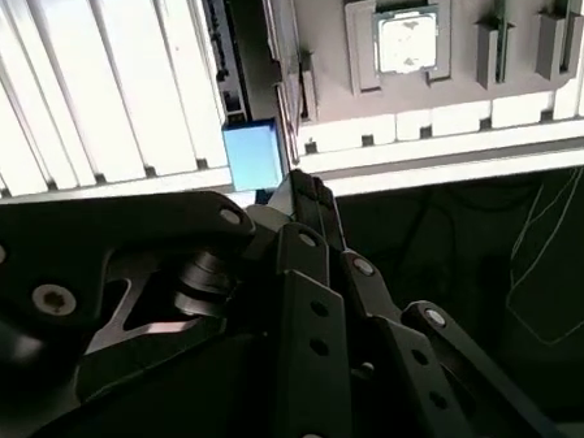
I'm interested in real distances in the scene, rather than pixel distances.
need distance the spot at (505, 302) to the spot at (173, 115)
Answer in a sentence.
A straight line from the spot at (505, 302) to the spot at (173, 115) would be 136.0 centimetres long.
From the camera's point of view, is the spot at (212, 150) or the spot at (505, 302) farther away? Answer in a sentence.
Of the spot at (505, 302) and the spot at (212, 150), the one sitting further away is the spot at (505, 302).
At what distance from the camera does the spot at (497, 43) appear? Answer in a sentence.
The spot at (497, 43) lies at roughly 30.2 centimetres from the camera.
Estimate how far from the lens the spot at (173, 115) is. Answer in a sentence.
The scene depth at the spot at (173, 115) is 35.7 centimetres.
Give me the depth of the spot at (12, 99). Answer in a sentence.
The scene depth at the spot at (12, 99) is 35.1 centimetres.
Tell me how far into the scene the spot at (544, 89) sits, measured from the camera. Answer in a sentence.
From where the picture was taken, the spot at (544, 89) is about 33.9 centimetres away.
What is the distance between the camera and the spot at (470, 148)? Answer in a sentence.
Looking through the camera, the spot at (470, 148) is about 37.1 centimetres away.
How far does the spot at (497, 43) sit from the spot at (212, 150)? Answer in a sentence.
Going straight from the spot at (212, 150) to the spot at (497, 43) covers 19.4 centimetres.
